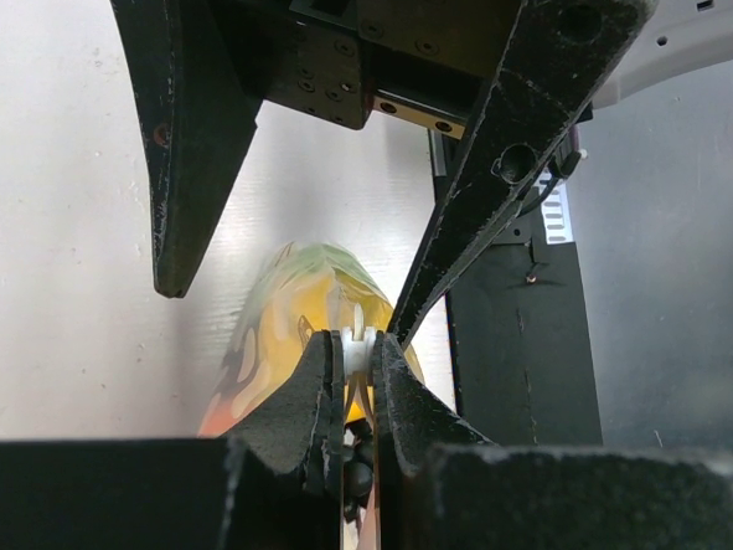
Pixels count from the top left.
Depth of the spot at (719, 263) minus depth of the spot at (52, 427)?
1) 57 mm 2) 187 mm 3) 31 mm 4) 103 mm
2
How far off is the spot at (289, 137) from whoever took this picture?
1) 266 mm 2) 430 mm
2
Could you work out the distance between the spot at (289, 137) and the spot at (42, 392)?
1) 254 mm 2) 386 mm 3) 167 mm
1
Range to the spot at (42, 392)?
1) 352 mm 2) 103 mm 3) 234 mm 4) 155 mm
1
How far does the spot at (34, 432) lie from the point of view of this shot?
1) 245 mm 2) 347 mm
2
Work out how far the spot at (707, 6) is from the camera's viewpoint.
1) 143 mm 2) 294 mm
2
Does the spot at (613, 260) fall at a range of less than 970 mm from the camera?
1) Yes 2) No
1
